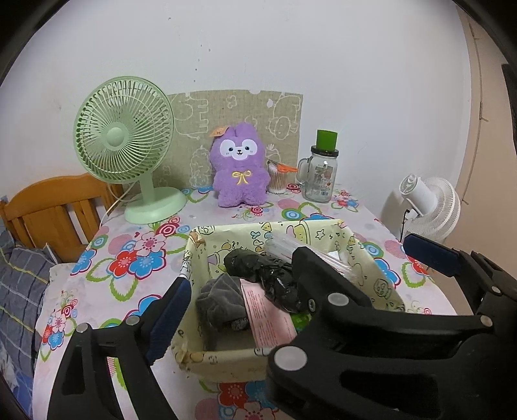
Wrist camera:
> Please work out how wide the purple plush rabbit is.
13.3 centimetres
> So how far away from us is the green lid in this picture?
42.8 centimetres
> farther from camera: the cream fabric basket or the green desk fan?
The green desk fan
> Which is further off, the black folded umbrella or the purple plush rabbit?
The purple plush rabbit
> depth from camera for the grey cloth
16.7 centimetres
